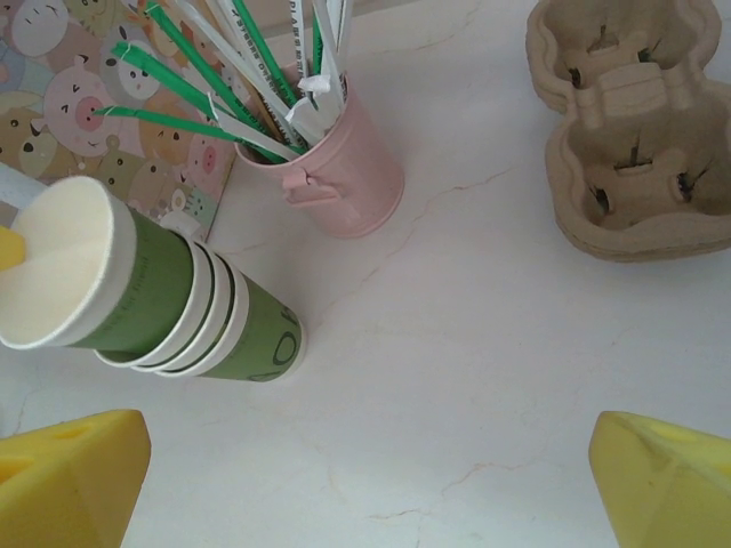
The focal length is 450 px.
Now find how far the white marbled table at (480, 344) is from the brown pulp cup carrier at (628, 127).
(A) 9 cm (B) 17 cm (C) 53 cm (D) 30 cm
B
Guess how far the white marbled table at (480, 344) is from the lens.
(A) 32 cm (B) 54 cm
A
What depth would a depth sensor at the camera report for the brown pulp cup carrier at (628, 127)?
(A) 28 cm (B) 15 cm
A
